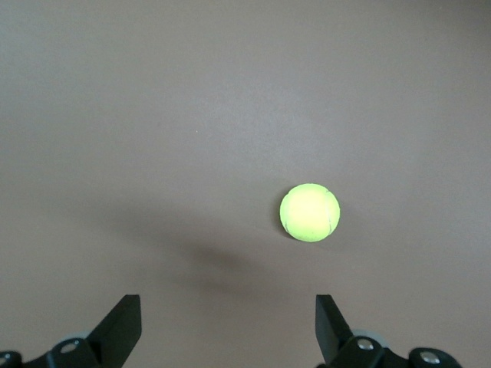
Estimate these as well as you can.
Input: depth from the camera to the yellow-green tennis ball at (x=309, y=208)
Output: 0.317 m.
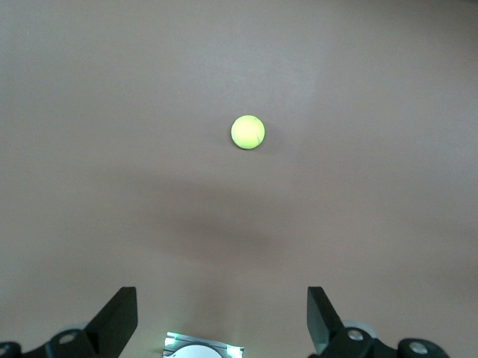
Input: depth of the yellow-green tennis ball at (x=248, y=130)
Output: 0.556 m.
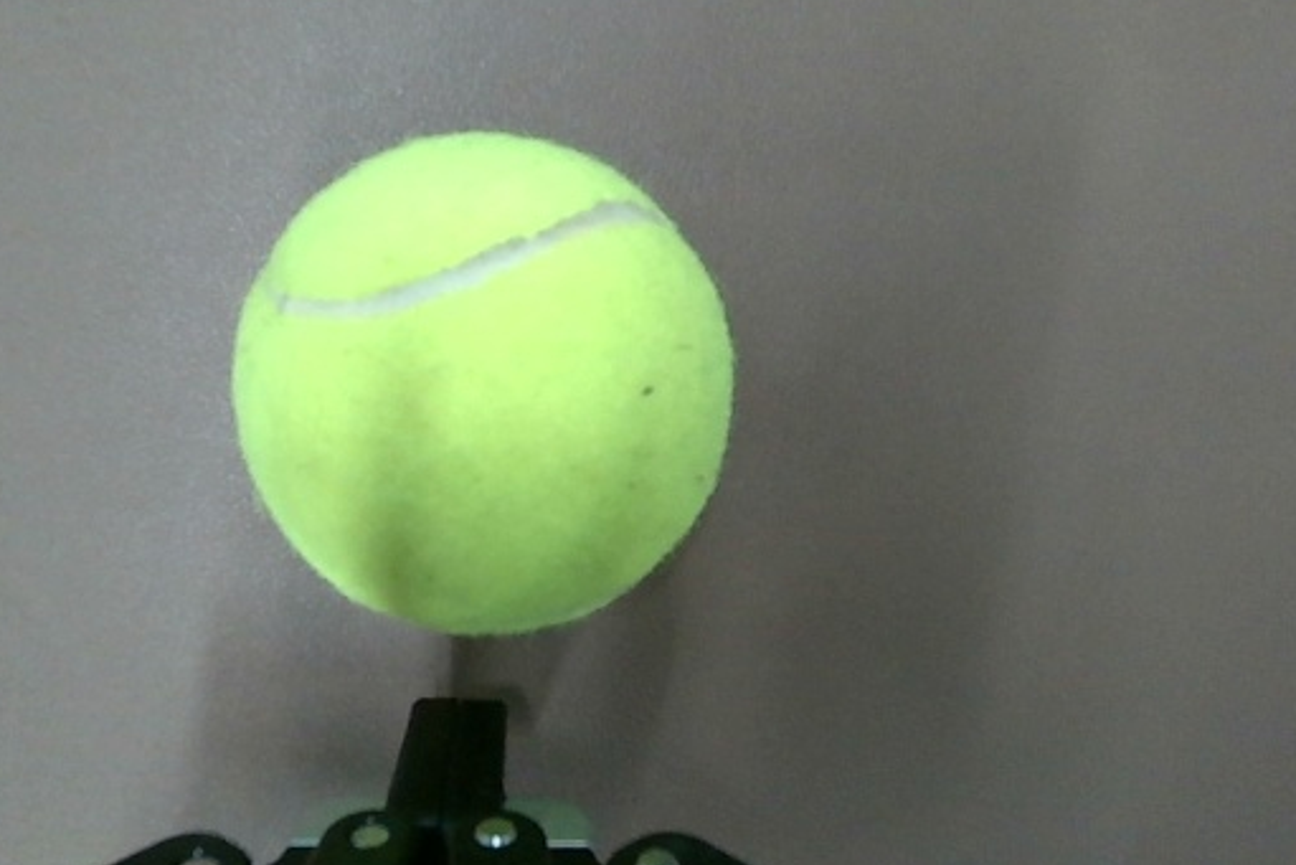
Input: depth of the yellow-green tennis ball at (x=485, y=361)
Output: 0.108 m.
